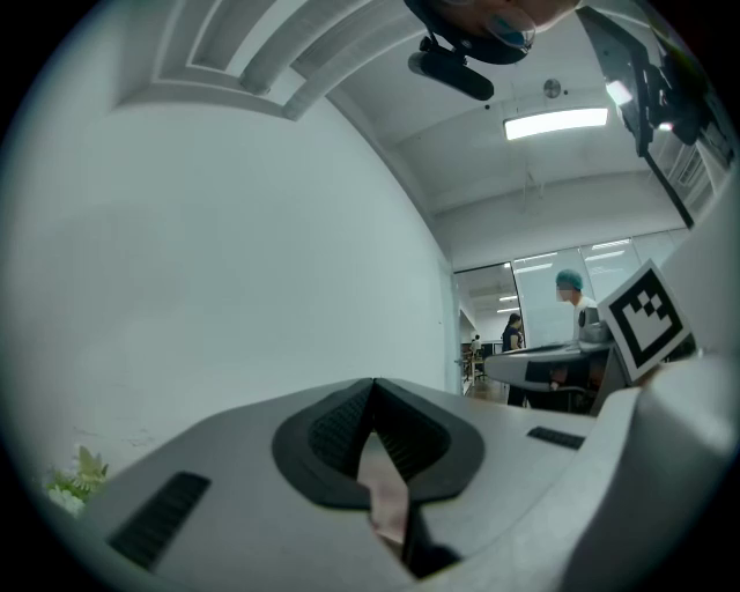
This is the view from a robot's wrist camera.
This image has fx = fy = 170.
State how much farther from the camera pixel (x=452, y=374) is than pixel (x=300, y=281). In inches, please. 56.2 inches
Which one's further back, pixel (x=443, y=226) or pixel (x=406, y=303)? Pixel (x=443, y=226)
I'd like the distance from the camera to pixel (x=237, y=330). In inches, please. 13.5 inches
